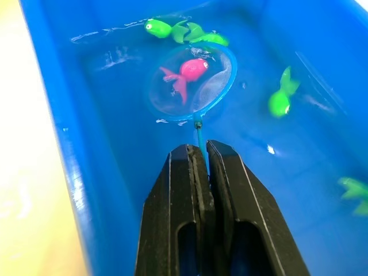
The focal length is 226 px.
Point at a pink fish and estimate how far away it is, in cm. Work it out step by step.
Location: (187, 73)
Edges: (173, 85), (204, 60)
Apparent size = √((204 − 173)² + (85 − 60)²) = 40 px
Physical size ≈ 3.0 cm
Depth = focal length × physical size ÷ apparent size = 226 × 3.0 ÷ 40 = 16.9 cm
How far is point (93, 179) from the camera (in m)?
0.096
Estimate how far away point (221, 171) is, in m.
0.069
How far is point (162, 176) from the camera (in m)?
0.069
